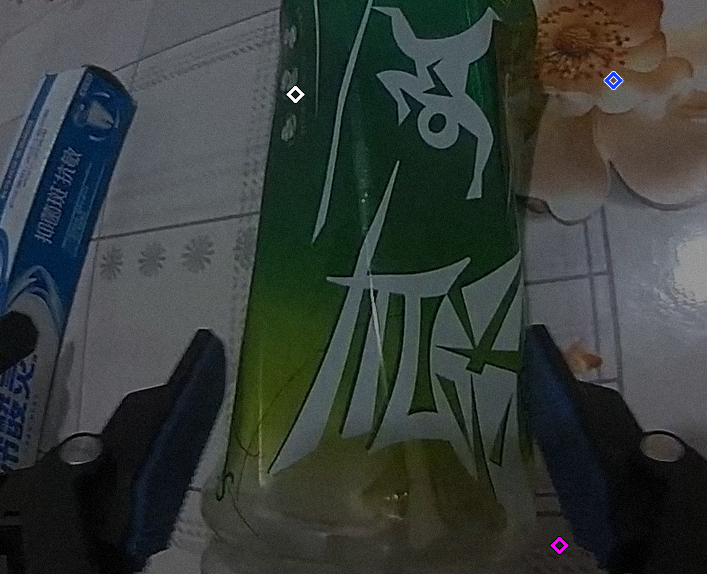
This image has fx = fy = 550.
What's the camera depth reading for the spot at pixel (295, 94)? Roughly 11.3 centimeters.
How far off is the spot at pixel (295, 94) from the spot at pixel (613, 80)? 9.5 centimeters or so.
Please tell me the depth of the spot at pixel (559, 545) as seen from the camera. About 12.3 centimeters.
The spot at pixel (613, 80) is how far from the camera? Its depth is about 14.0 centimeters.
